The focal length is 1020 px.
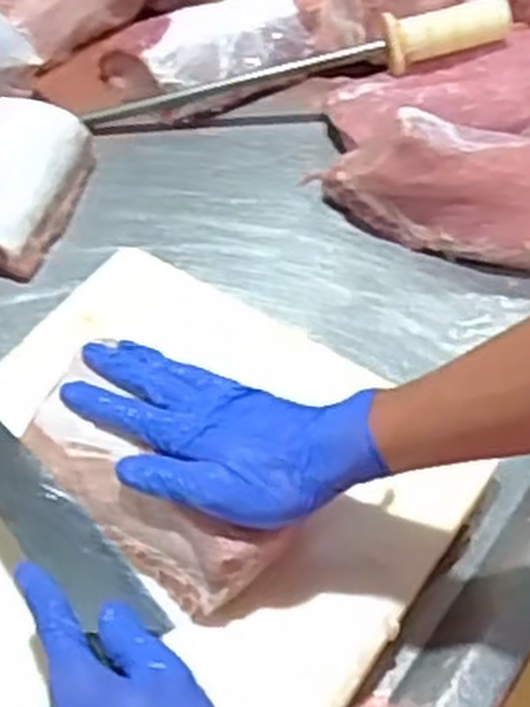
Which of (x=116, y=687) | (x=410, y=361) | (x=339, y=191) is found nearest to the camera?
(x=116, y=687)

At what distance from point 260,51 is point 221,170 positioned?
127 millimetres

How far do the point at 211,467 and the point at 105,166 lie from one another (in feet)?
1.258

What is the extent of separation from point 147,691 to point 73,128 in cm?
49.9

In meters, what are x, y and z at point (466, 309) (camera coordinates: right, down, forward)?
(0.148, -0.033, 0.765)

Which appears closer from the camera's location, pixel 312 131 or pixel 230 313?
pixel 230 313

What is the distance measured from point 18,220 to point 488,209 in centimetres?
34.8

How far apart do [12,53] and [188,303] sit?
290mm

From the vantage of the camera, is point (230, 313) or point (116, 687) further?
point (230, 313)

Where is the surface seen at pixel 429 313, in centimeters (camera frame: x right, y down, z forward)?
(12.1, -3.0, 76.0)

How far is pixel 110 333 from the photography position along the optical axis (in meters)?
0.707

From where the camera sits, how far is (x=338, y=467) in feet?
1.725

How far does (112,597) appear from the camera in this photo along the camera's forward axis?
52.9 cm

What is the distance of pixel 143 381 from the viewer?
597mm

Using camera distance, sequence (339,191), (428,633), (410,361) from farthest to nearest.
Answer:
(339,191) → (410,361) → (428,633)

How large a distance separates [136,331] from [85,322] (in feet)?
0.118

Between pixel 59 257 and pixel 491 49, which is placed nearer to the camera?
pixel 59 257

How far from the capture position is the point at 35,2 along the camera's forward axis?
0.904 metres

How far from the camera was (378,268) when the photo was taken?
785mm

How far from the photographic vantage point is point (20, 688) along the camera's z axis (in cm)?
53.3

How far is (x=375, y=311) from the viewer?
2.478ft

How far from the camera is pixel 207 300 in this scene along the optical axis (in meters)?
0.730

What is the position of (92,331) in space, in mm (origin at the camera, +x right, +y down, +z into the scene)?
(-119, -15, 702)
